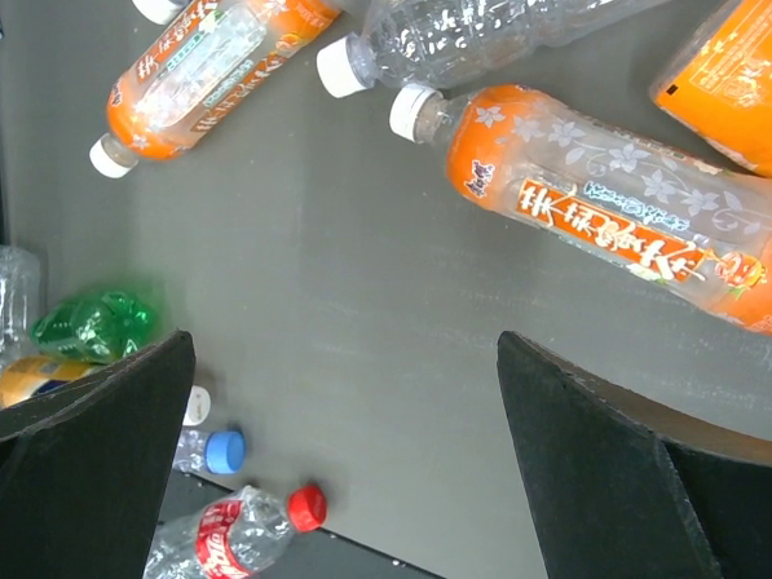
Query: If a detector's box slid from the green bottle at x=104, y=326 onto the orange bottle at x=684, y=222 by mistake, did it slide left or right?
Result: right
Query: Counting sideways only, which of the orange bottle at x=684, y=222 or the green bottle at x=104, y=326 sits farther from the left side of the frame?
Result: the orange bottle
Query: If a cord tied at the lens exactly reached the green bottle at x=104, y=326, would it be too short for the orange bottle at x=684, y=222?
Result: no
